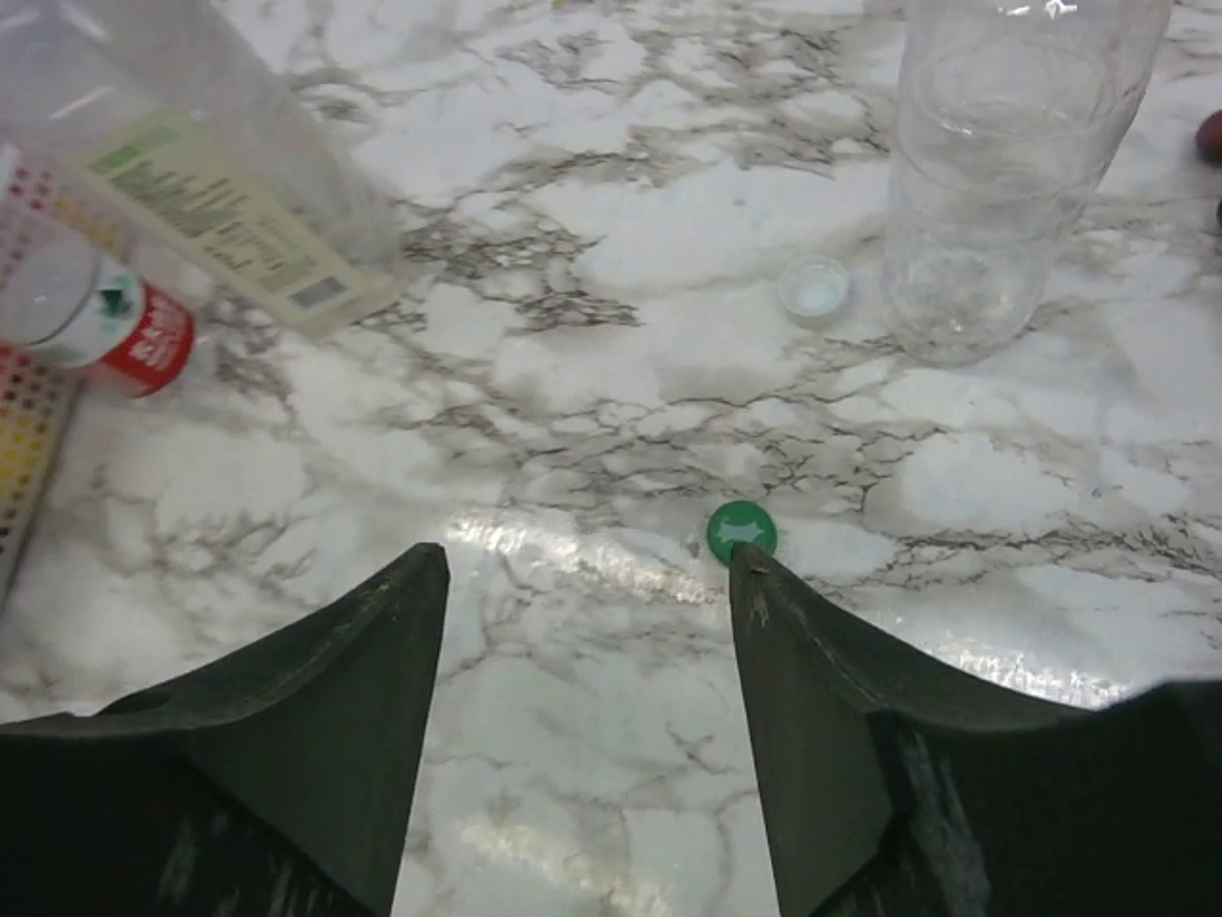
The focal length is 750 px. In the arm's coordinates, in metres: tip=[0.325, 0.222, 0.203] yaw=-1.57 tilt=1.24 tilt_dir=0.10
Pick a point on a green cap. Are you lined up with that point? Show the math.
Green cap: pixel (739, 524)
Going straight down, the gripper lands at: (720, 655)
Offset right in the picture: about 0.013 m
Offset up in the picture: about 0.053 m
Picture right, in the arm's axes = (cos(yaw), sin(yaw)) = (cos(-1.57), sin(-1.57)) = (0.001, -1.000)
Picture up, in the arm's axes = (-sin(yaw), cos(yaw)) = (1.000, 0.001)
Move = offset right * picture right + offset up * picture up = 0.013 * (0.001, -1.000) + 0.053 * (1.000, 0.001) = (0.053, -0.013) m
Goal = tip + move = (0.325, 0.222) + (0.053, -0.013) = (0.378, 0.209) m
Distance to move = sqrt(0.053^2 + (-0.013)^2) = 0.055 m
Lined up (within 0.02 m)? 0.055 >= 0.02, so no
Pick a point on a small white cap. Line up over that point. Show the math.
Small white cap: pixel (812, 287)
Going straight down, the gripper lands at: (720, 655)
Offset right in the picture: about 0.055 m
Offset up in the picture: about 0.166 m
Picture right, in the arm's axes = (cos(yaw), sin(yaw)) = (cos(-1.57), sin(-1.57)) = (0.001, -1.000)
Picture up, in the arm's axes = (-sin(yaw), cos(yaw)) = (1.000, 0.001)
Move = offset right * picture right + offset up * picture up = 0.055 * (0.001, -1.000) + 0.166 * (1.000, 0.001) = (0.166, -0.055) m
Goal = tip + move = (0.325, 0.222) + (0.166, -0.055) = (0.491, 0.167) m
Distance to move = sqrt(0.166^2 + (-0.055)^2) = 0.175 m
Already lined up (within 0.02 m)? 0.175 >= 0.02, so no
